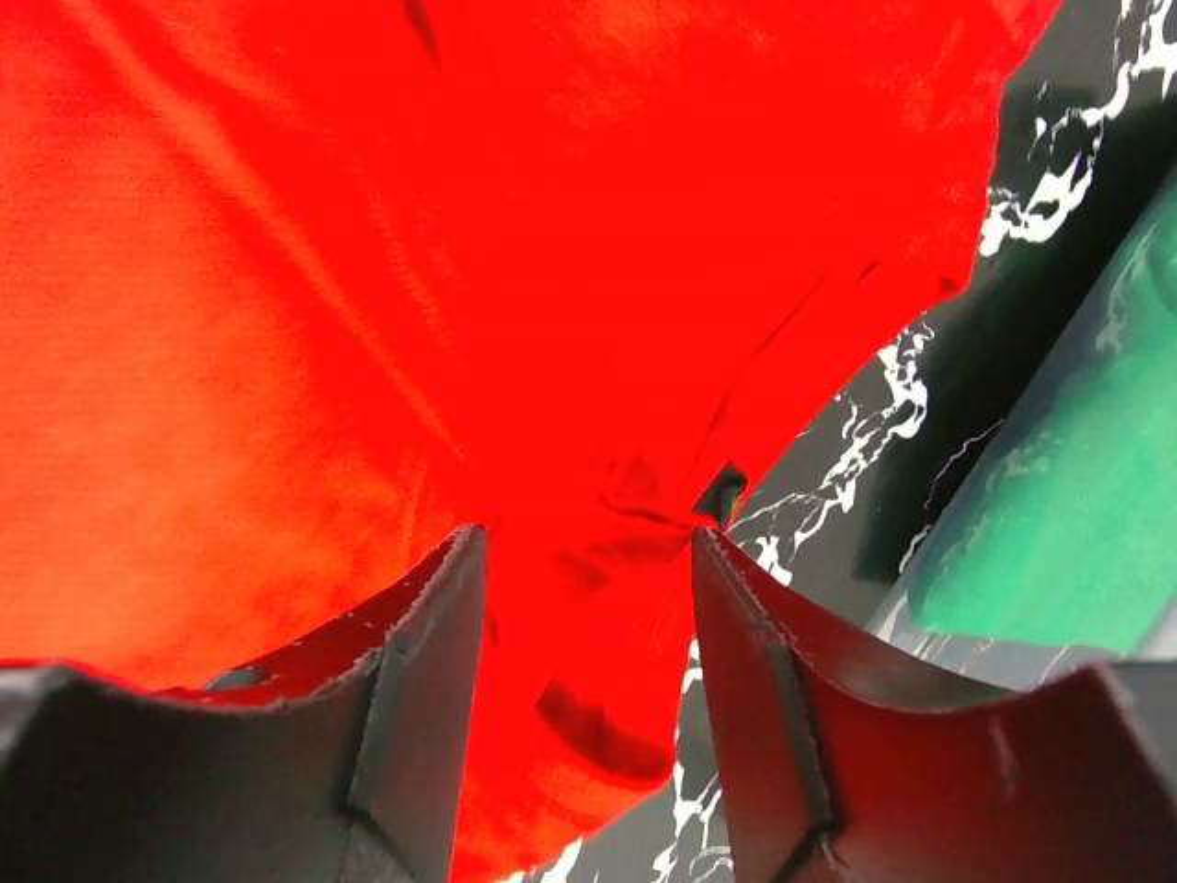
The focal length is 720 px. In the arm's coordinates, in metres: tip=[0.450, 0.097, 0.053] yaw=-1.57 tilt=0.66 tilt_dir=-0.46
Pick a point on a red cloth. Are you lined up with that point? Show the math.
Red cloth: pixel (370, 275)
Going straight down, the gripper lands at: (545, 492)
Error right in the image ≈ -0.037 m
Error up in the image ≈ 0.054 m
Image right, in the arm's axes = (cos(yaw), sin(yaw)) = (cos(-1.57), sin(-1.57)) = (0.001, -1.000)
Image up, in the arm's axes = (-sin(yaw), cos(yaw)) = (1.000, 0.001)
Move = error right × image right + error up × image up = -0.037 × (0.001, -1.000) + 0.054 × (1.000, 0.001) = (0.054, 0.037) m
Target = tip + move = (0.450, 0.097) + (0.054, 0.037) = (0.504, 0.134) m
Length of the move = √(0.054² + 0.037²) = 0.065 m
Lined up (within 0.02 m)? 0.065 ≥ 0.02, so no
